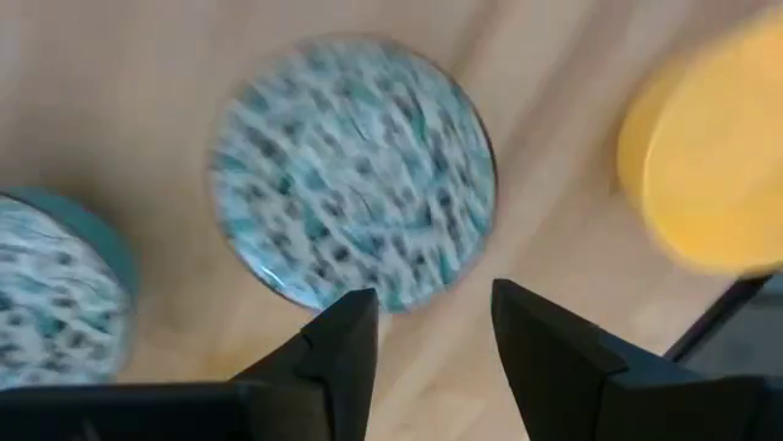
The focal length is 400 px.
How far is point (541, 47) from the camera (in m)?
0.197
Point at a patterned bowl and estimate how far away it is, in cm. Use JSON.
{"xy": [379, 123], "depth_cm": 16.6}
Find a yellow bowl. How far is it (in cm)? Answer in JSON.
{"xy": [700, 154], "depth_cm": 21.3}
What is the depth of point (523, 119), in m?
0.211
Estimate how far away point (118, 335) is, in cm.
19.7
